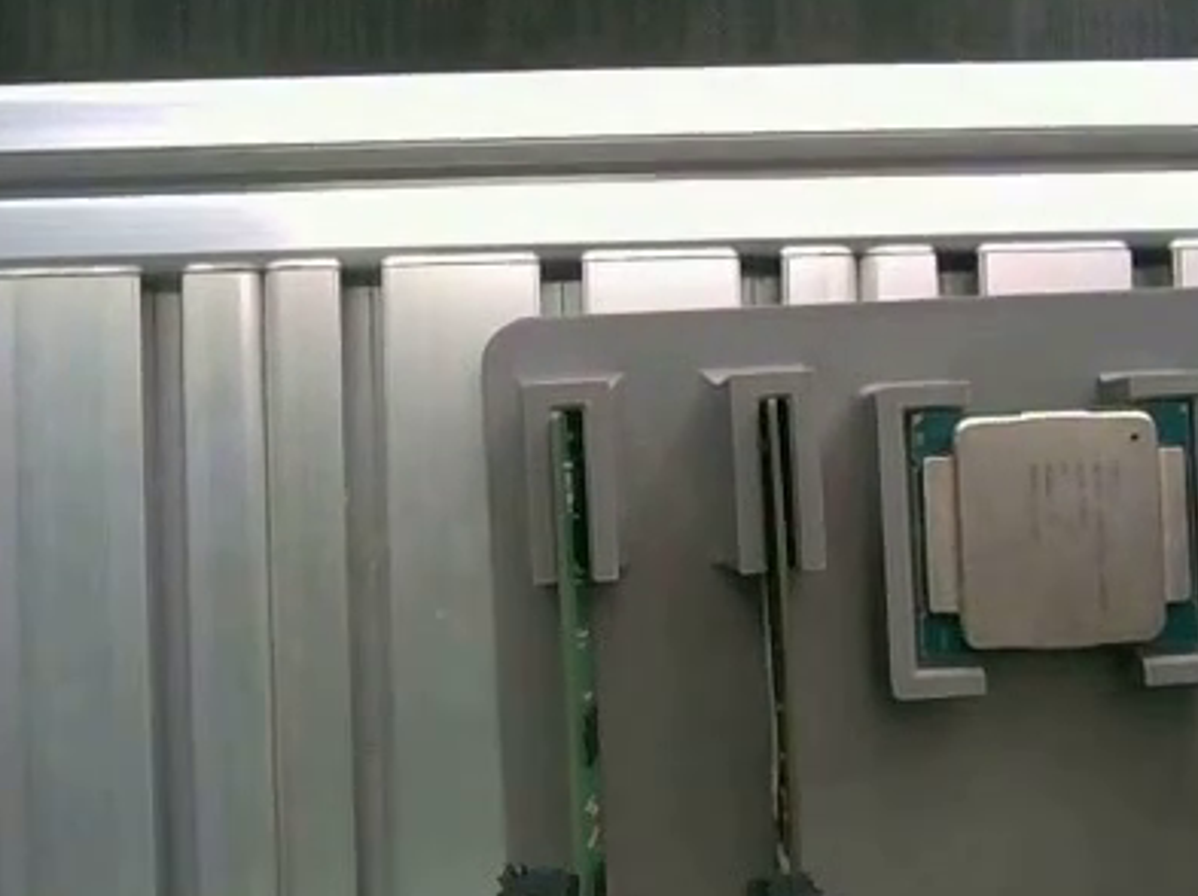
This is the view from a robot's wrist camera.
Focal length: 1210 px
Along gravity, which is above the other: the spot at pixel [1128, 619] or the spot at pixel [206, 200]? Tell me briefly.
The one that's higher is the spot at pixel [1128, 619].
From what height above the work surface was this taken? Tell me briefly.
The camera is 238 millimetres above the work surface.
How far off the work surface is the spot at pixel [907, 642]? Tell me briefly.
The spot at pixel [907, 642] is 19 millimetres above the work surface.
